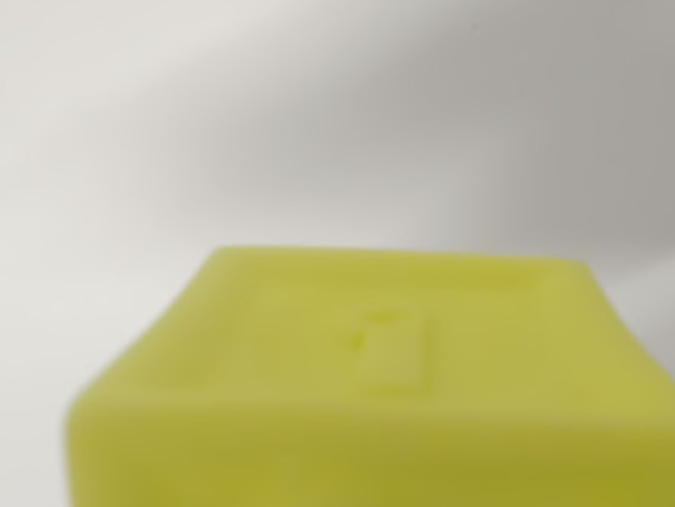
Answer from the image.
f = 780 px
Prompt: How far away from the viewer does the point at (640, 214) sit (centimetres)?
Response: About 20.2 centimetres

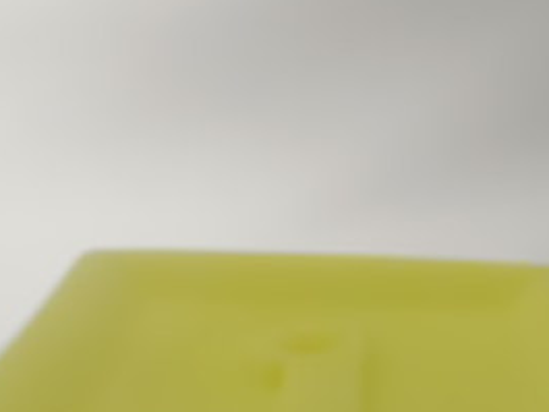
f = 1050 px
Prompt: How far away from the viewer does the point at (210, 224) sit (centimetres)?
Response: About 28.0 centimetres

